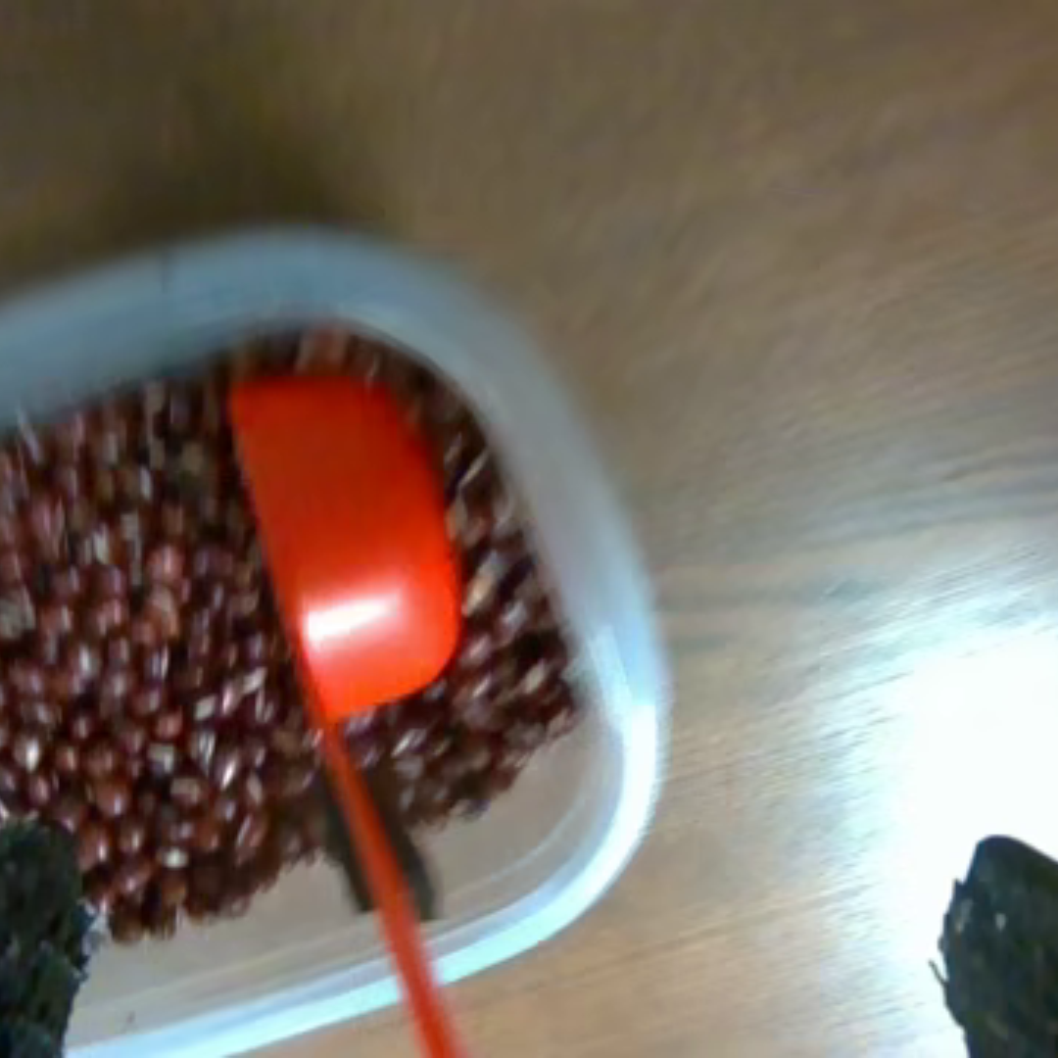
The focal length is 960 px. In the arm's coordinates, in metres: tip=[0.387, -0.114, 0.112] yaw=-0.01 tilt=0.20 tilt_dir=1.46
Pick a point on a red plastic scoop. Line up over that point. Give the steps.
Red plastic scoop: at (333, 454)
Where the gripper would land: (523, 629)
Error right in the image ≈ -0.030 m
Error up in the image ≈ 0.032 m
Image right, in the arm's axes = (cos(yaw), sin(yaw)) = (cos(-0.01), sin(-0.01)) = (1.000, -0.010)
Image up, in the arm's axes = (-sin(yaw), cos(yaw)) = (0.010, 1.000)
Move = error right × image right + error up × image up = -0.030 × (1.000, -0.010) + 0.032 × (0.010, 1.000) = (-0.030, 0.032) m
Goal = tip + move = (0.387, -0.114) + (-0.030, 0.032) = (0.357, -0.082) m
Length of the move = √((-0.030)² + 0.032²) = 0.044 m
Lined up to begin with (within 0.02 m)? 0.044 ≥ 0.02, so no
